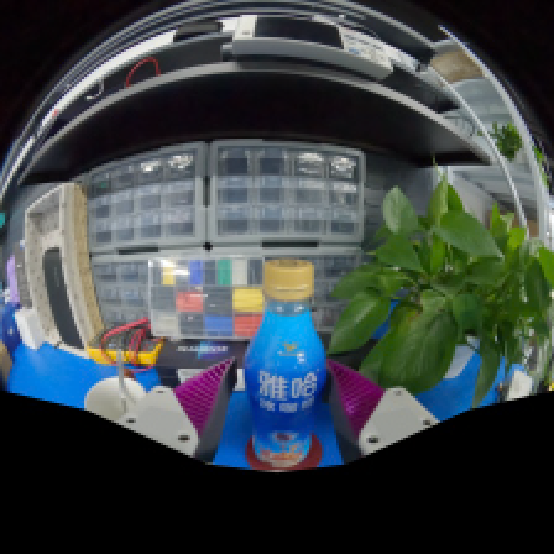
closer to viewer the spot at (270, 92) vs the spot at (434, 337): The spot at (434, 337).
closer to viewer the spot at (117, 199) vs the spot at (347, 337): The spot at (347, 337).
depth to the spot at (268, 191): 13.5 in.
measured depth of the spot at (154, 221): 12.8 in.
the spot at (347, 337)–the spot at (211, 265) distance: 8.7 in.
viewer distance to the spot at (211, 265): 12.7 in.
